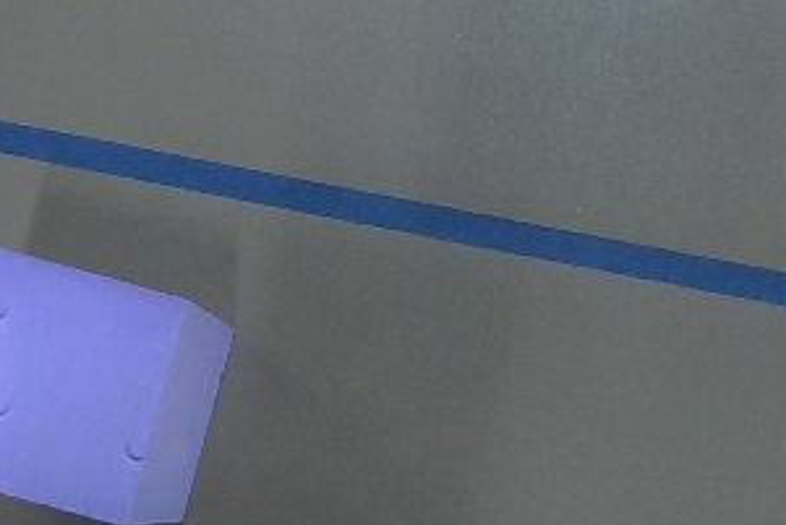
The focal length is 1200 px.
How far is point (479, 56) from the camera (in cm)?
37.2
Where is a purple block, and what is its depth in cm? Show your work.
Position in the image: (61, 382)
Edges: (36, 503), (100, 274)
Size in pixels = √((100 - 36)² + (503 - 274)²) = 238 px
Real size ≈ 6.1 cm
Depth = focal length · real size / size in pixels = 1200 · 6.1 / 238 = 30.8 cm
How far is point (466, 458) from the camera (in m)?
0.364
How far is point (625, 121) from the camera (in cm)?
36.9
